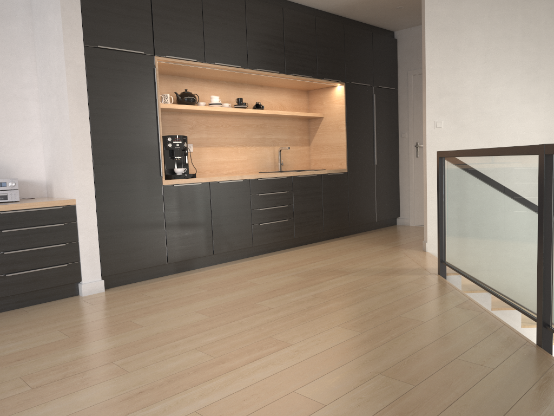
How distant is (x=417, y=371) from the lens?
7.11 ft

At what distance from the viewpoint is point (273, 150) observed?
5.88m

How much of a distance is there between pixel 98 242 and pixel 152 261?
0.52 m

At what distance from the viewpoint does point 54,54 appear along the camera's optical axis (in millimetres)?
3654

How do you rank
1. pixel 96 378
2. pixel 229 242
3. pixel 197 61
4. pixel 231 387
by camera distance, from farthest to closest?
pixel 229 242 → pixel 197 61 → pixel 96 378 → pixel 231 387

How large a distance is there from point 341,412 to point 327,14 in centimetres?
490

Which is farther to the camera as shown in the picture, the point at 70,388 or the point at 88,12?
the point at 88,12

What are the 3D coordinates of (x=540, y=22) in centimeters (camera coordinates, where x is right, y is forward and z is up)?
(255, 464, 179)

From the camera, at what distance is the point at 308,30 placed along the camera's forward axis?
17.6ft

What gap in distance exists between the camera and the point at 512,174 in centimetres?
266

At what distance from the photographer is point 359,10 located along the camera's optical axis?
5625 millimetres

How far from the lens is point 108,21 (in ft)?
12.3

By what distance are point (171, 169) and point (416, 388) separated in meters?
3.03

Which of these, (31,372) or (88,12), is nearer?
(31,372)

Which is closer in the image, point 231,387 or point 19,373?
point 231,387

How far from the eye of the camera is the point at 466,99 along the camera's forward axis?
4720mm

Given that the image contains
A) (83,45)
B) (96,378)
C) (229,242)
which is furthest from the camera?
(229,242)

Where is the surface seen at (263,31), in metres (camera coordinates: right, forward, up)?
(-0.14, 4.89, 1.80)

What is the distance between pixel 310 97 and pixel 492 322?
4.16 metres

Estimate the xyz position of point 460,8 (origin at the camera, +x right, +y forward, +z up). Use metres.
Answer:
(1.78, 4.64, 1.92)

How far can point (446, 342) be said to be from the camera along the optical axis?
2493mm

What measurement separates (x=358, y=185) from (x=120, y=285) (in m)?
3.33

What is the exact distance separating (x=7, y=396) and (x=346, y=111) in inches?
188
